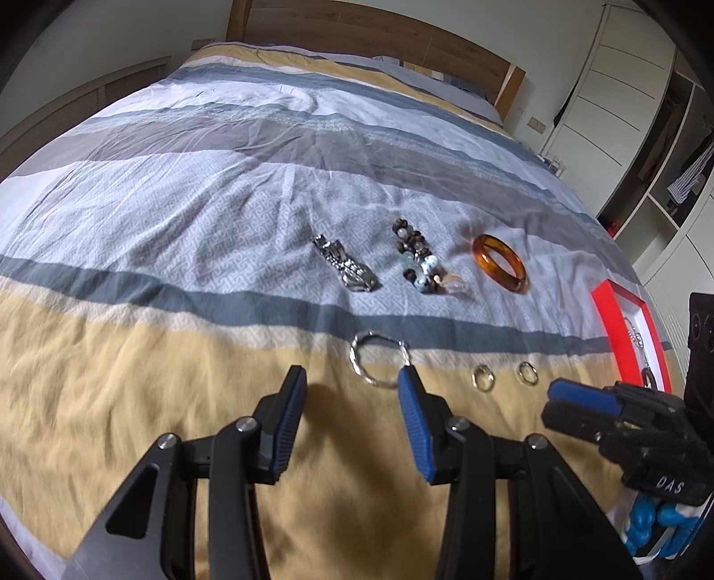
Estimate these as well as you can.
Of the silver metal watch at pixel (346, 266) and the point at (557, 422), the camera is farther from the silver metal watch at pixel (346, 266).
The striped bedspread at pixel (134, 357) lies at roughly 111 millimetres from the camera.
The camera sees the point at (374, 248) at a depth of 217 millimetres.
The point at (402, 351) is at a depth of 167 millimetres.
Measured from the camera, the closer of the point at (446, 269) and the point at (301, 68) is the point at (446, 269).
The point at (377, 281) is more remote from the camera than the point at (173, 327) by 67 millimetres.
